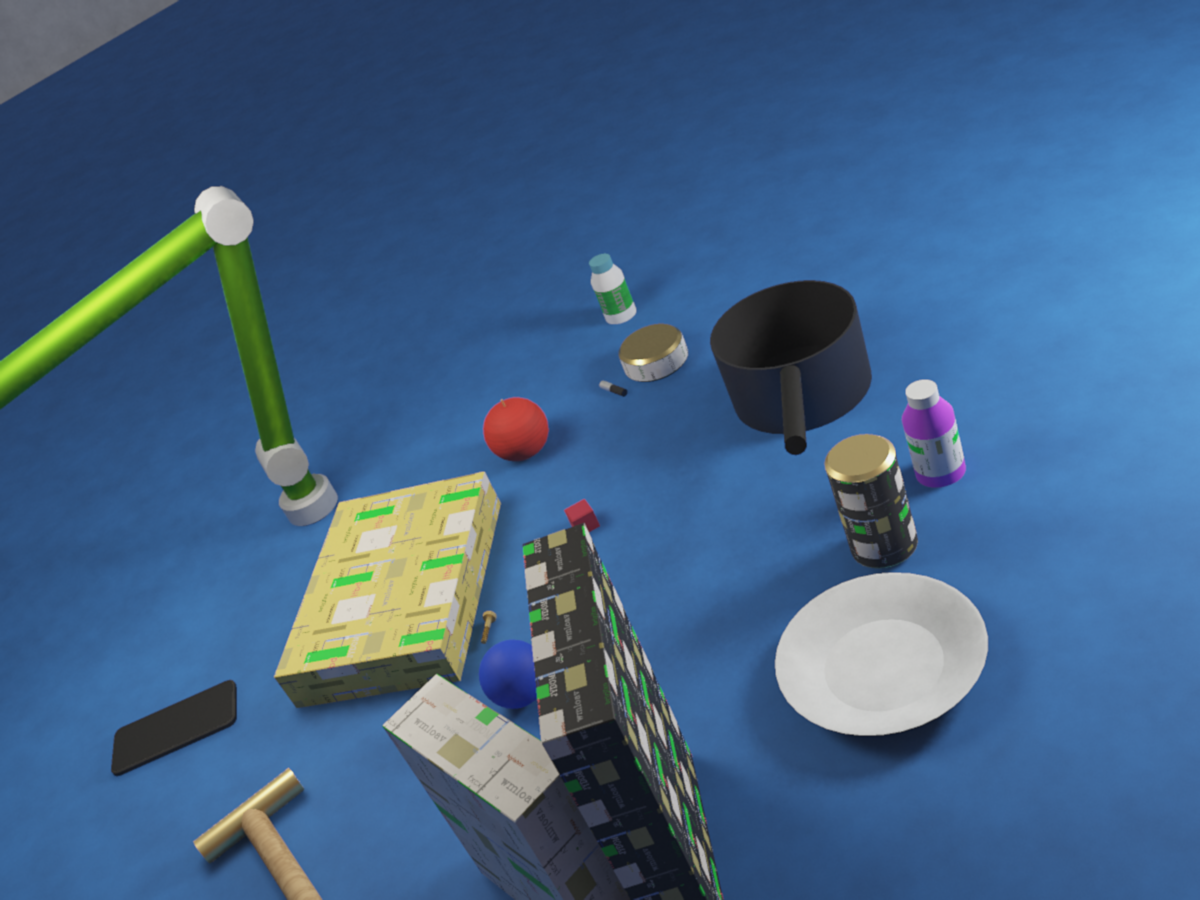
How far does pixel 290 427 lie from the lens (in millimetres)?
1594

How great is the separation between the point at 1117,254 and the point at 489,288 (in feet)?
2.972

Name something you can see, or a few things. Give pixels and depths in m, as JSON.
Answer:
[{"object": "box", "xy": [392, 593], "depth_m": 1.392}, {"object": "pot", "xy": [786, 338], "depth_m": 1.569}]

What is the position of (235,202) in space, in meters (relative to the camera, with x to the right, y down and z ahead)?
(-0.404, -0.274, 1.431)

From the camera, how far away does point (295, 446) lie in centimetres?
159.7

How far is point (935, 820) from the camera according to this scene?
1022 mm

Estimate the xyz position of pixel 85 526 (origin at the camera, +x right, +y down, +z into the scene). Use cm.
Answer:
(-73.1, 10.9, 183.3)

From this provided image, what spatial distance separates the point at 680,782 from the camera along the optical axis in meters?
1.019

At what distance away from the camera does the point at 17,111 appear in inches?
153.85

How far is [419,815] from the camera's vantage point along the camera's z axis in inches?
47.52

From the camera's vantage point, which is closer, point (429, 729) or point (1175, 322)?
point (429, 729)

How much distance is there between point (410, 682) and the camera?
133.6 cm

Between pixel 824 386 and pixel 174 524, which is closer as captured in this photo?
pixel 824 386

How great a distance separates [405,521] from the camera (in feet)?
4.879

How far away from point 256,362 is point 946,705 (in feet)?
2.917

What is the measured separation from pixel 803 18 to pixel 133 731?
171.8 centimetres

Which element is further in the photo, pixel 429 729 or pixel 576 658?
pixel 429 729

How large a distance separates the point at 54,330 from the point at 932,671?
0.980 meters
